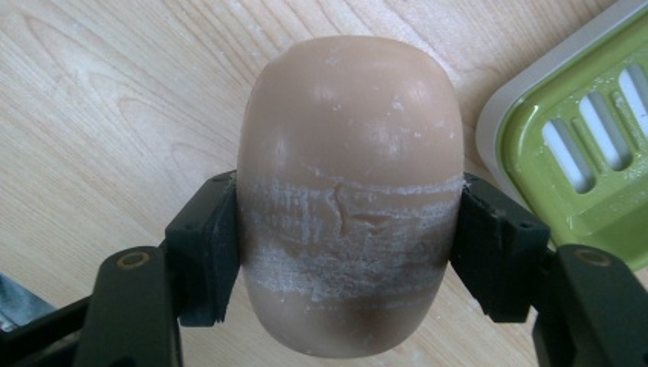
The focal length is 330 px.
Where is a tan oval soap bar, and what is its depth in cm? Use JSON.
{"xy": [350, 190], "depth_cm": 7.0}
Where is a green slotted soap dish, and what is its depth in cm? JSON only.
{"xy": [587, 144], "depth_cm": 14.8}
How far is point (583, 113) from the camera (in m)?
0.14
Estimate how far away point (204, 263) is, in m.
0.07
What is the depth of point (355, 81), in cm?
6.7
